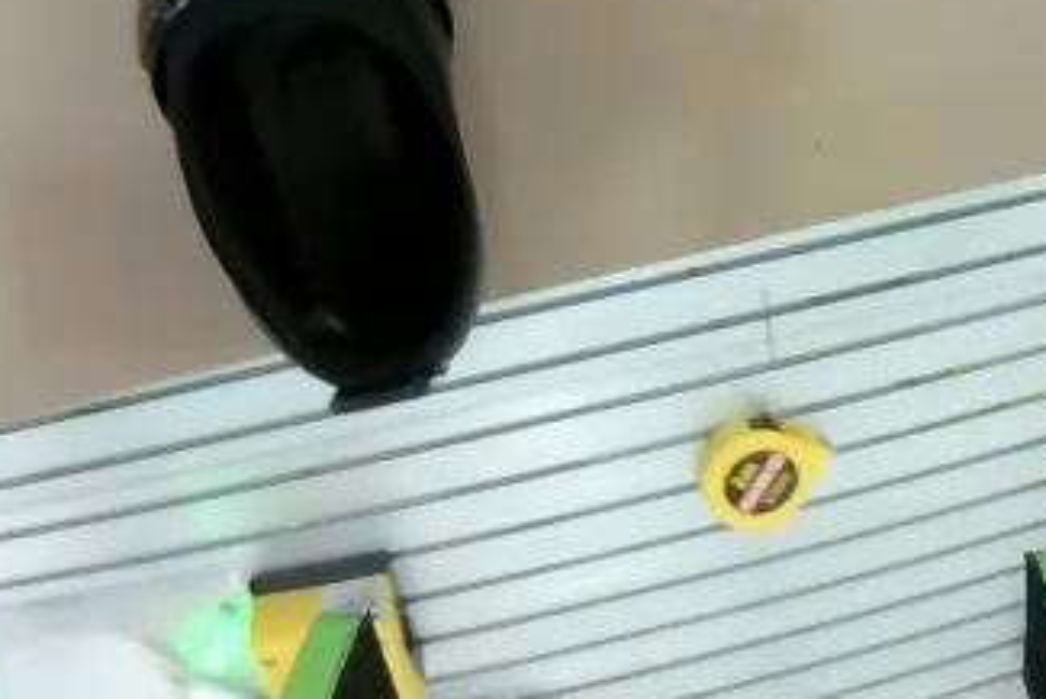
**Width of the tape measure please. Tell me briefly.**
It measures about 6.3 cm.

